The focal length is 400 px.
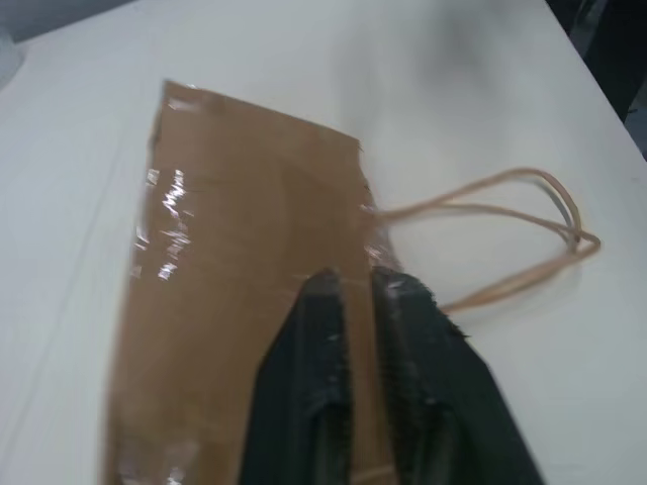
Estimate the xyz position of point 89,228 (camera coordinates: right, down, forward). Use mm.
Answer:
(-182, -12, 308)

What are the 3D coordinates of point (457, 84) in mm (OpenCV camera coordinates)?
(90, -107, 266)

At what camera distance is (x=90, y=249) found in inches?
11.61

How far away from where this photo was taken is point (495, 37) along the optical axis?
0.28 metres

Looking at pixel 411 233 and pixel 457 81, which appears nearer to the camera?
pixel 411 233

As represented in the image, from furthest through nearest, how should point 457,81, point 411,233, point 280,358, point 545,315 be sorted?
point 457,81, point 411,233, point 545,315, point 280,358

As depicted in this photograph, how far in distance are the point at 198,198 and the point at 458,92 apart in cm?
20.2

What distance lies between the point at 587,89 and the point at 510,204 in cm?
9.9

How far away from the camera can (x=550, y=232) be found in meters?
0.19

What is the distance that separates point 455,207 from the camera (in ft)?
0.69

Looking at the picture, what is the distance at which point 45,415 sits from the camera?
228 mm

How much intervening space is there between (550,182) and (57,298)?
1.049 ft

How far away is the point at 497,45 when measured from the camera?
0.28 metres

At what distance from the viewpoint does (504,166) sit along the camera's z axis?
0.22m

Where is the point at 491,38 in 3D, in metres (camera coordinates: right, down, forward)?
(0.120, -0.147, 0.281)

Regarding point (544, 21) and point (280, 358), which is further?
point (544, 21)

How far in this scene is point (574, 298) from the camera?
0.17m

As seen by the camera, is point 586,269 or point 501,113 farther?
point 501,113

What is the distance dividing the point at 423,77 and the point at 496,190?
11.5 centimetres

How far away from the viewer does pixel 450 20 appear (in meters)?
0.30

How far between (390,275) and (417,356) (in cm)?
2.3

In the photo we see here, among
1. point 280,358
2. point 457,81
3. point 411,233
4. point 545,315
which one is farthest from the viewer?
point 457,81

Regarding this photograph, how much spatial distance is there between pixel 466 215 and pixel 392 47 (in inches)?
6.70
